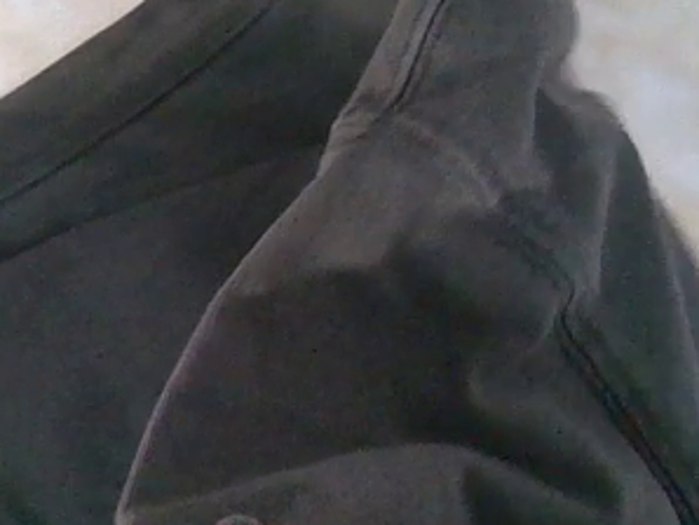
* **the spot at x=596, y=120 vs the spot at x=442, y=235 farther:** the spot at x=596, y=120
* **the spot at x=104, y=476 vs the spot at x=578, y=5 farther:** the spot at x=578, y=5
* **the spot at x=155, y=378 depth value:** 22.6 cm
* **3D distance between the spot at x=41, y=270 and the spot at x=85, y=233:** 1.5 cm
